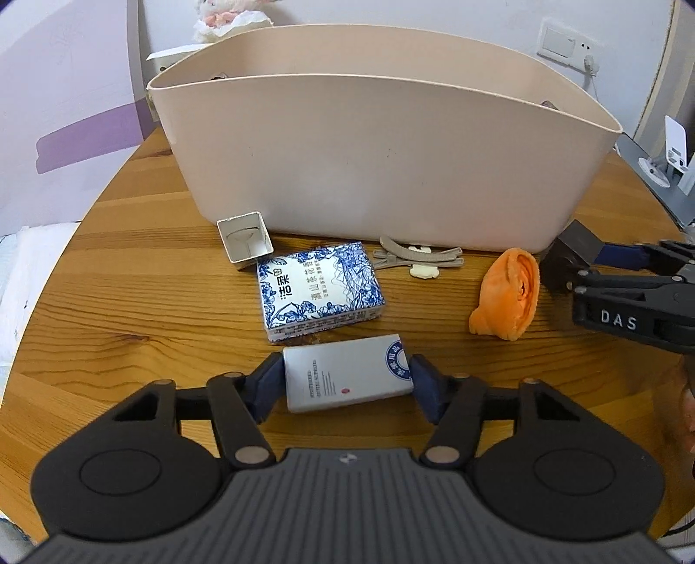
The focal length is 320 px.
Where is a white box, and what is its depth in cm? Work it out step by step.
Position in the image: (331, 375)
Edges: (286, 380), (407, 365)
Apparent size = √((407 - 286)² + (380 - 365)²) = 122 px
Real size ≈ 5.5 cm
Distance from the camera = focal length × real size / apparent size = 320 × 5.5 / 122 = 14.4 cm
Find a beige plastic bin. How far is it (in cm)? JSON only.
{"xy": [353, 132], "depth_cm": 14.1}
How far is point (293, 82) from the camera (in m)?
0.121
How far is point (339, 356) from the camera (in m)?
0.144
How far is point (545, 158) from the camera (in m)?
0.138
